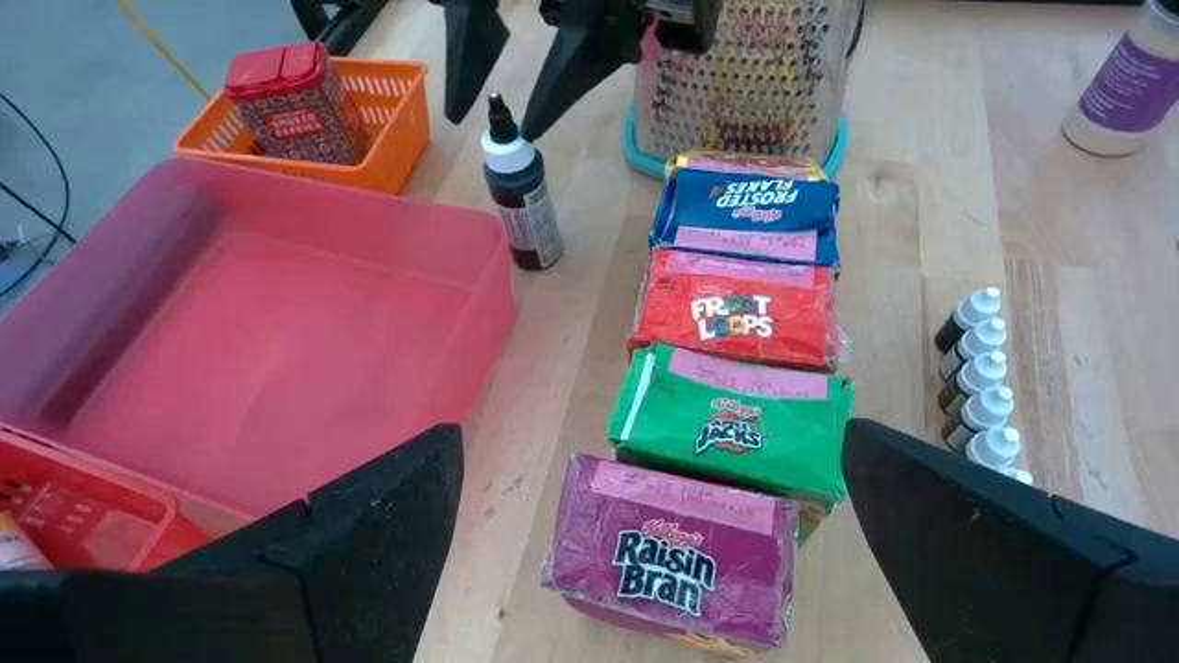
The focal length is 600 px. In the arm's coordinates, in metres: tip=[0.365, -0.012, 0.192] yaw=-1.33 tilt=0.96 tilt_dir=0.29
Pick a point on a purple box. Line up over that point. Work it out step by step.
Purple box: pixel (669, 562)
Where the gripper would land: (647, 552)
Gap right in the image ~ 0.005 m
Gap up in the image ~ -0.003 m
Image right, in the arm's axes = (cos(yaw), sin(yaw)) = (cos(-1.33), sin(-1.33)) = (0.238, -0.971)
Image up, in the arm's axes = (-sin(yaw), cos(yaw)) = (0.971, 0.238)
Move = gap right * image right + gap up * image up = 0.005 * (0.238, -0.971) + (-0.003) * (0.971, 0.238) = (-0.002, -0.006) m
New position = tip + move = (0.365, -0.012) + (-0.002, -0.006) = (0.363, -0.018) m
Length of the move = sqrt((-0.002)**2 + (-0.006)**2) = 0.006 m
Lined up before the move (within 0.02 m)? 0.006 < 0.02, so yes
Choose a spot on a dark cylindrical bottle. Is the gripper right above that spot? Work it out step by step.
Dark cylindrical bottle: pixel (513, 162)
Where the gripper would land: (647, 552)
Gap right in the image ~ -0.062 m
Gap up in the image ~ 0.209 m
Image right, in the arm's axes = (cos(yaw), sin(yaw)) = (cos(-1.33), sin(-1.33)) = (0.238, -0.971)
Image up, in the arm's axes = (-sin(yaw), cos(yaw)) = (0.971, 0.238)
Move = gap right * image right + gap up * image up = -0.062 * (0.238, -0.971) + 0.209 * (0.971, 0.238) = (0.188, 0.110) m
New position = tip + move = (0.365, -0.012) + (0.188, 0.110) = (0.553, 0.098) m
Length of the move = sqrt(0.188**2 + 0.110**2) = 0.218 m
Lined up (within 0.02 m)? 0.218 >= 0.02, so no
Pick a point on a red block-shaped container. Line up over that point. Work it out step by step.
Red block-shaped container: pixel (264, 328)
Where the gripper would land: (647, 552)
Gap right in the image ~ -0.238 m
Gap up in the image ~ 0.175 m
Image right, in the arm's axes = (cos(yaw), sin(yaw)) = (cos(-1.33), sin(-1.33)) = (0.238, -0.971)
Image up, in the arm's axes = (-sin(yaw), cos(yaw)) = (0.971, 0.238)
Move = gap right * image right + gap up * image up = -0.238 * (0.238, -0.971) + 0.175 * (0.971, 0.238) = (0.113, 0.273) m
New position = tip + move = (0.365, -0.012) + (0.113, 0.273) = (0.478, 0.261) m
Length of the move = sqrt(0.113**2 + 0.273**2) = 0.295 m
Lined up before the move (within 0.02 m)? 0.295 >= 0.02, so no
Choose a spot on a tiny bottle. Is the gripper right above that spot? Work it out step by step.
Tiny bottle: pixel (980, 304)
Where the gripper would land: (647, 552)
Gap right in the image ~ 0.173 m
Gap up in the image ~ 0.136 m
Image right, in the arm's axes = (cos(yaw), sin(yaw)) = (cos(-1.33), sin(-1.33)) = (0.238, -0.971)
Image up, in the arm's axes = (-sin(yaw), cos(yaw)) = (0.971, 0.238)
Move = gap right * image right + gap up * image up = 0.173 * (0.238, -0.971) + 0.136 * (0.971, 0.238) = (0.173, -0.136) m
New position = tip + move = (0.365, -0.012) + (0.173, -0.136) = (0.538, -0.148) m
Length of the move = sqrt(0.173**2 + (-0.136)**2) = 0.220 m
Lined up (within 0.02 m)? 0.220 >= 0.02, so no
